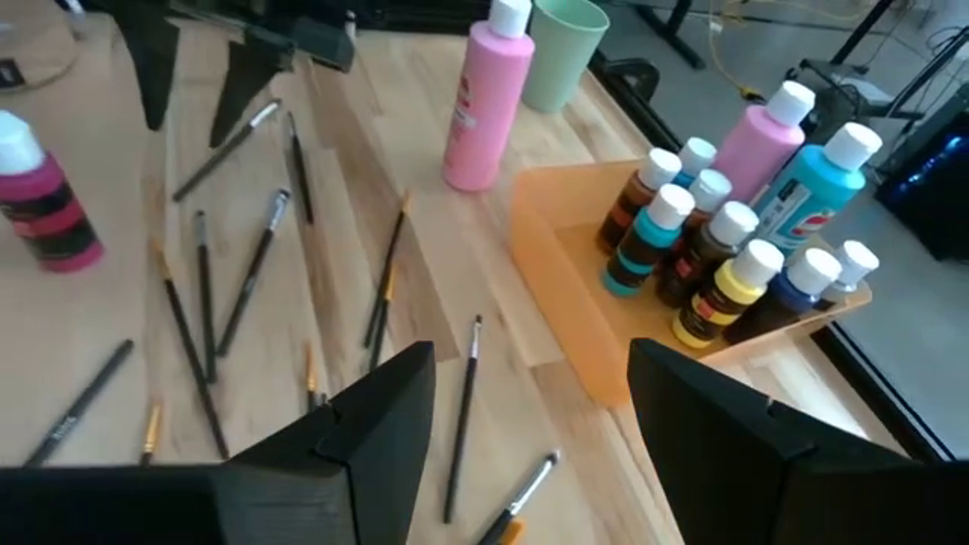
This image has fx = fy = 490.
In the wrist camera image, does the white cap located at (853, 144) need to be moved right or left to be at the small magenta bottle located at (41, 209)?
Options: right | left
left
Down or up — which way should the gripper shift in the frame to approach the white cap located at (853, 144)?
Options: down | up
up
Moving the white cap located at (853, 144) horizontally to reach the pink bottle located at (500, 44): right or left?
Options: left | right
left
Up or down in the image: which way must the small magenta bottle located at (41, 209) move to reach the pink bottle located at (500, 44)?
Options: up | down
up
